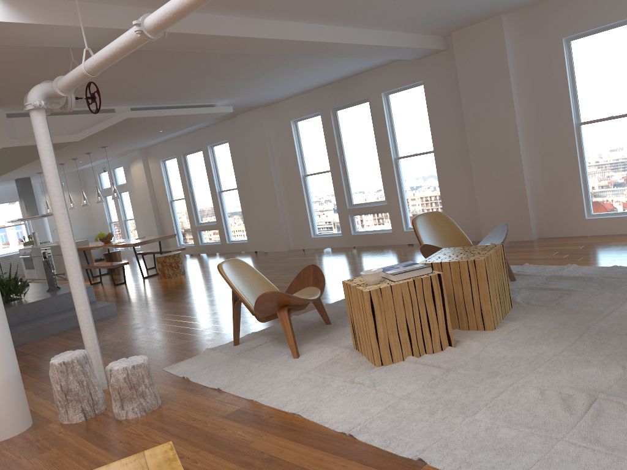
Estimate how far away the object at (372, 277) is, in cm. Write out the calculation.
Edge pixels: (360, 274), (381, 274)
True size ≈ 14.1 cm
Size in pixels = 381 - 360 = 21 px
Focal length ≈ 540 px
Depth = focal length · true size / size in pixels = 540 · 14.1 / 21 = 362.6 cm
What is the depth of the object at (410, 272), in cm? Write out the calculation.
Edge pixels: (382, 276), (427, 265)
True size ≈ 31.9 cm
Size in pixels = √((427 - 382)² + (276 - 265)²) = 46 px
Depth = focal length · true size / size in pixels = 540 · 31.9 / 46 = 374.5 cm
